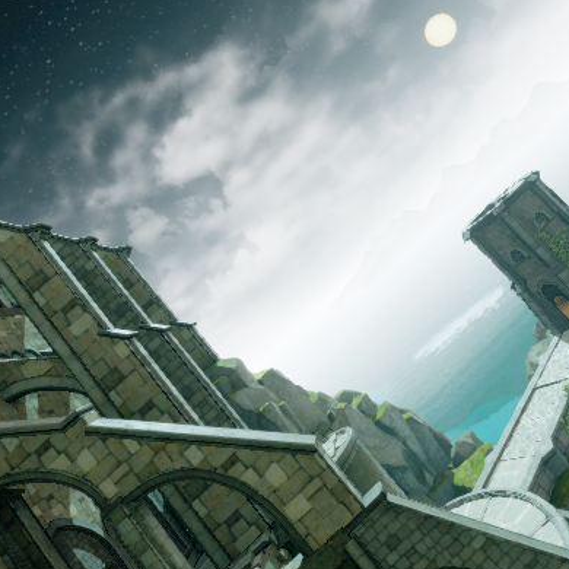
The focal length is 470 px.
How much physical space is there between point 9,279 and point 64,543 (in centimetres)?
1042

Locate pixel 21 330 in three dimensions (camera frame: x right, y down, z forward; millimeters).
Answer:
(-13367, 2153, 24701)

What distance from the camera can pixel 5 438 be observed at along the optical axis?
623 inches

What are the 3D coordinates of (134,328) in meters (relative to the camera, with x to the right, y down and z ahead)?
(-7.50, 2.07, 24.26)

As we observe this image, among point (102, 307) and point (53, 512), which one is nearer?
point (53, 512)

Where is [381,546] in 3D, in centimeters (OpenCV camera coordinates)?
(287, 751, 1461)

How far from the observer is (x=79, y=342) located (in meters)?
20.1

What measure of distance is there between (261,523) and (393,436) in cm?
1438

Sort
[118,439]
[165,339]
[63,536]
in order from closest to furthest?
[118,439] → [63,536] → [165,339]

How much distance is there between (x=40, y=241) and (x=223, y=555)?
48.3 feet

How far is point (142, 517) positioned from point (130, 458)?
5.74 feet

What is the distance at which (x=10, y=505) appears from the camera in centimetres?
1596

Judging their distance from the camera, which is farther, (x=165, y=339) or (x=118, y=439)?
(x=165, y=339)

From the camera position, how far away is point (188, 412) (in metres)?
19.7

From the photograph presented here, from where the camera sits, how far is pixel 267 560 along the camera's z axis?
57.8 feet

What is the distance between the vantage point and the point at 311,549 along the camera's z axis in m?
14.8

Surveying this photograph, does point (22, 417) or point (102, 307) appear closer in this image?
point (22, 417)

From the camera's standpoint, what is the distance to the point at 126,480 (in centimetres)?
1540

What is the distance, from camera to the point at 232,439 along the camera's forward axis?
590 inches

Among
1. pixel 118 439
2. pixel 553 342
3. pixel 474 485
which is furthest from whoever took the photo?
pixel 553 342

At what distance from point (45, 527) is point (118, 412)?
13.9ft

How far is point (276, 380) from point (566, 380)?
1744 centimetres

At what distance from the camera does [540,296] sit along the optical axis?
3365cm
